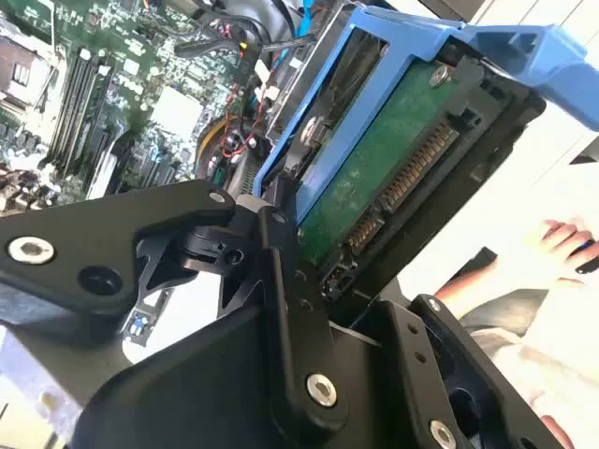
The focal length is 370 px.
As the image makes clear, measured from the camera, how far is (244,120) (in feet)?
1.201

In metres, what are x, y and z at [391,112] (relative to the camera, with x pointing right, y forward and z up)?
(0.030, 0.120, 0.036)

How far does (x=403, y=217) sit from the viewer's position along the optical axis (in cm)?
10.6

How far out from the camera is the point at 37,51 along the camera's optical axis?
37.5cm

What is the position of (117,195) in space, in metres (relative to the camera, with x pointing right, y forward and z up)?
(-0.043, 0.088, 0.006)

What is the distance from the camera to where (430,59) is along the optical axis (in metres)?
0.109

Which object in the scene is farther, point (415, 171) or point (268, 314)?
point (415, 171)

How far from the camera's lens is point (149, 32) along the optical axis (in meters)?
0.371

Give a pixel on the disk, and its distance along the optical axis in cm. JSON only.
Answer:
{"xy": [374, 160], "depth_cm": 12.0}

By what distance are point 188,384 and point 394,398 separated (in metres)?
0.045

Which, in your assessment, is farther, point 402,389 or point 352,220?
point 352,220

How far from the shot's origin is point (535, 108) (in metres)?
0.087

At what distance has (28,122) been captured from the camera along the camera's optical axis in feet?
1.358

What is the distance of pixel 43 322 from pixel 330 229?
86 millimetres

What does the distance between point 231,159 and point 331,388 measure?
39.9cm

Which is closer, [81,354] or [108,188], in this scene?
[81,354]

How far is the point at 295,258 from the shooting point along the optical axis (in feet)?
0.326

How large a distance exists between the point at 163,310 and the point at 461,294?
0.511 m
